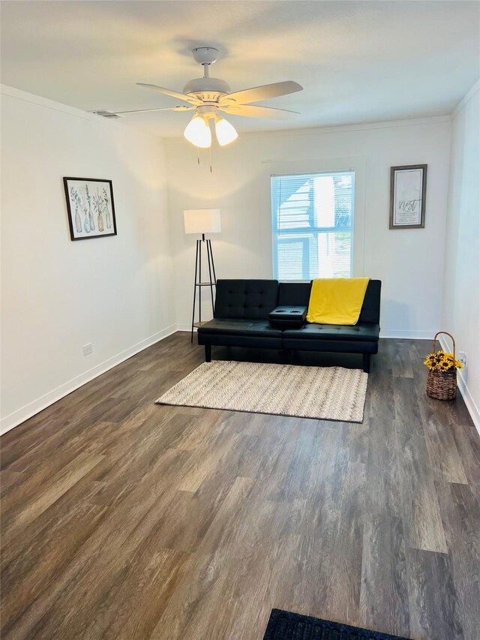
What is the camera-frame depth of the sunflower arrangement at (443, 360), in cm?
354.1
